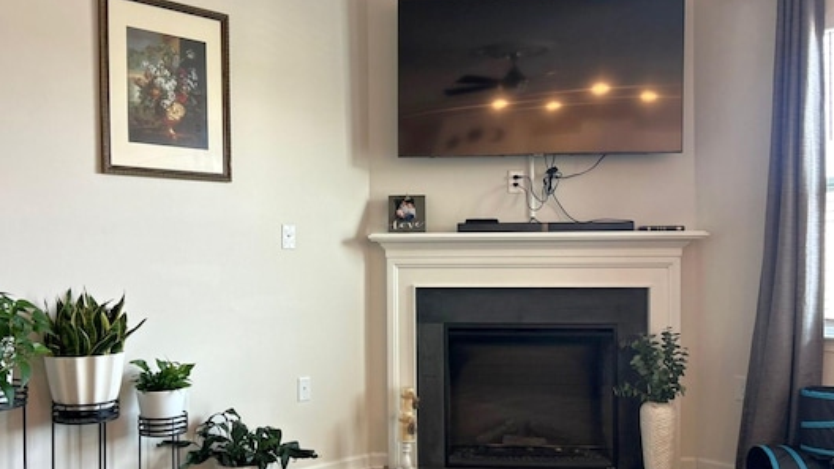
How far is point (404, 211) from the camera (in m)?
3.791
